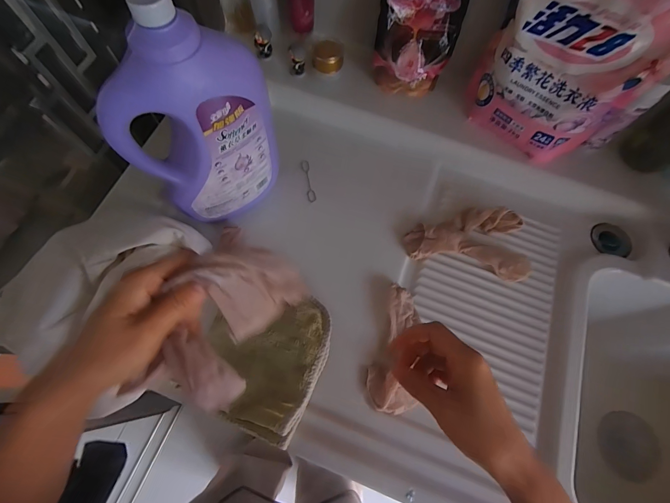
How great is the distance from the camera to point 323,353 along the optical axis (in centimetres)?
40.5

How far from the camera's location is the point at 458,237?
490 millimetres

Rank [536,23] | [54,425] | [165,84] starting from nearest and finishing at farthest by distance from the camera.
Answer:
[54,425], [165,84], [536,23]

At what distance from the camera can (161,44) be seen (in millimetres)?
283

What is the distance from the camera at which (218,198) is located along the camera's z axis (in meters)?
0.45

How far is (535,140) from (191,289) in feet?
1.72

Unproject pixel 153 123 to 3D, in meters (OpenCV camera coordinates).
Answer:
(-0.295, -0.208, 0.534)

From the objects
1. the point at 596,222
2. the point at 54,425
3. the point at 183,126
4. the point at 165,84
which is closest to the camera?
the point at 54,425

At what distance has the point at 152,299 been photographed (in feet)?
0.75

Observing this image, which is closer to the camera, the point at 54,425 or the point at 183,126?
the point at 54,425

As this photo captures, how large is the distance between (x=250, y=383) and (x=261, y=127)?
31.4 cm

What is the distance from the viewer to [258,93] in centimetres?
37.4

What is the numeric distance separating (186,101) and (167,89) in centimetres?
1.9

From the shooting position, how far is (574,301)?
0.48m

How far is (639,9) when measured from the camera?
0.35 m

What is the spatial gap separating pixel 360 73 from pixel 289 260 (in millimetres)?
346

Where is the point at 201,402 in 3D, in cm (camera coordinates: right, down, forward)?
(-9.2, 10.4, 22.6)

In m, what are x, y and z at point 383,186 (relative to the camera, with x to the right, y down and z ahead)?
(0.082, -0.111, 0.560)

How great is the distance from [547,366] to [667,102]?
41.5 centimetres

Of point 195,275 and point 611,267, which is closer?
point 195,275

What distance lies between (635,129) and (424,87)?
0.33m

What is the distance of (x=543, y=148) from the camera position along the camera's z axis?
504mm

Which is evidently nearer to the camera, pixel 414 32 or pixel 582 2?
pixel 582 2
